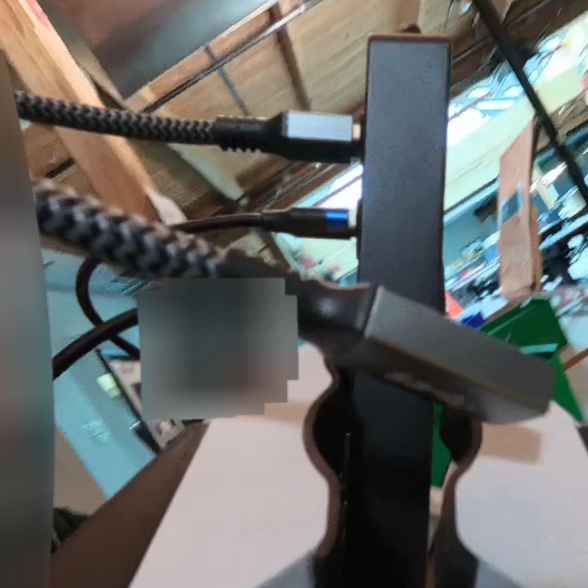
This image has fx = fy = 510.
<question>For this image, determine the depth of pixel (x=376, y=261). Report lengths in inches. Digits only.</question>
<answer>4.8</answer>
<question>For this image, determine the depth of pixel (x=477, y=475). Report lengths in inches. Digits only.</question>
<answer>3.0</answer>
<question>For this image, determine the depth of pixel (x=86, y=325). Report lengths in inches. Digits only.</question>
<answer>201.5</answer>
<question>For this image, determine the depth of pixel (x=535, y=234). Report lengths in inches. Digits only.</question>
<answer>50.0</answer>
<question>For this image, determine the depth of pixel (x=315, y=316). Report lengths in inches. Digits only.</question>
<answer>3.0</answer>
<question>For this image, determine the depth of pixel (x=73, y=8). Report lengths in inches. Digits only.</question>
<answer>101.0</answer>
